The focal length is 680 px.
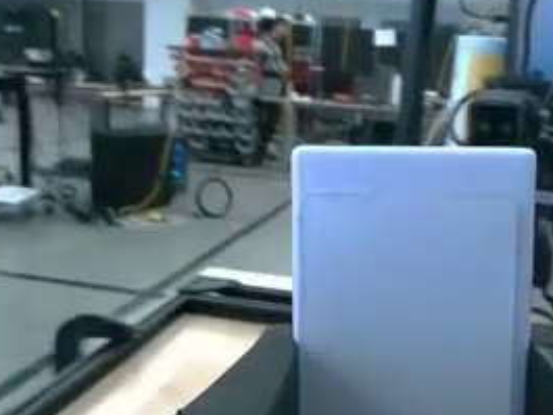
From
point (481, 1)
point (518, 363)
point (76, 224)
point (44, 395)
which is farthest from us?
point (76, 224)

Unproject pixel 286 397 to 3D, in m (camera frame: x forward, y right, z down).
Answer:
(0.082, 0.001, 0.023)

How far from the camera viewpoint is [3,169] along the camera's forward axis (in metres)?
4.47

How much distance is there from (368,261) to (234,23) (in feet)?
16.97

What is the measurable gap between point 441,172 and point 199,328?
687mm

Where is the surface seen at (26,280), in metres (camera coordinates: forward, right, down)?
(3.288, -1.159, 0.346)

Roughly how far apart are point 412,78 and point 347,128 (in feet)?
13.52

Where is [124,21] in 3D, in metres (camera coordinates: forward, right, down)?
(5.230, -1.112, -1.378)

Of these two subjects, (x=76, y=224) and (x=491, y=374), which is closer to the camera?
(x=491, y=374)

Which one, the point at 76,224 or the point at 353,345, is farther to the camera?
the point at 76,224

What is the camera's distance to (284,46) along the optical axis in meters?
5.09

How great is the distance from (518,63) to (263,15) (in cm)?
427.7

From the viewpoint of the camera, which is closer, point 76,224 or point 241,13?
point 76,224

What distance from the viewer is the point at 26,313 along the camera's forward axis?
2900 millimetres

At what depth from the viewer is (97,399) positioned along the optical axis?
0.60m

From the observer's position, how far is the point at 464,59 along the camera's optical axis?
109.4cm

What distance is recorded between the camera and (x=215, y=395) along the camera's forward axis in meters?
0.08

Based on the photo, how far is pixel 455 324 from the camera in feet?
0.31

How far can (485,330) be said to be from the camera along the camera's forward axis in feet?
0.31

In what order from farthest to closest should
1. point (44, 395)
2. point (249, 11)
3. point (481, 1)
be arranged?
point (249, 11)
point (481, 1)
point (44, 395)

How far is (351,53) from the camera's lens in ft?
16.85
